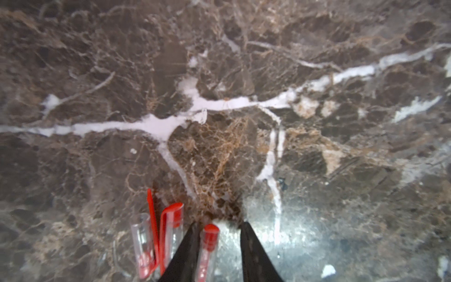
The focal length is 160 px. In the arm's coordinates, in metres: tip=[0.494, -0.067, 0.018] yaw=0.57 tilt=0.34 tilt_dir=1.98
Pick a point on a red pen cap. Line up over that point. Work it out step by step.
Red pen cap: at (210, 229)
Where the gripper would land: (220, 225)
Gap right in the picture ≈ -0.006 m
Gap up in the picture ≈ -0.001 m
Picture right, in the arm's axes = (cos(yaw), sin(yaw)) = (cos(0.57), sin(0.57)) = (0.842, 0.540)
Picture up, in the arm's axes = (-sin(yaw), cos(yaw)) = (-0.540, 0.842)
Move = gap right · picture right + gap up · picture up = -0.006 · (0.842, 0.540) + (-0.001) · (-0.540, 0.842) = (-0.005, -0.004) m
Goal = tip + move = (0.494, -0.067) + (-0.005, -0.004) = (0.489, -0.071) m
Distance to move = √((-0.005)² + (-0.004)²) = 0.006 m
Lined up already (within 0.02 m)? 0.006 < 0.02, so yes
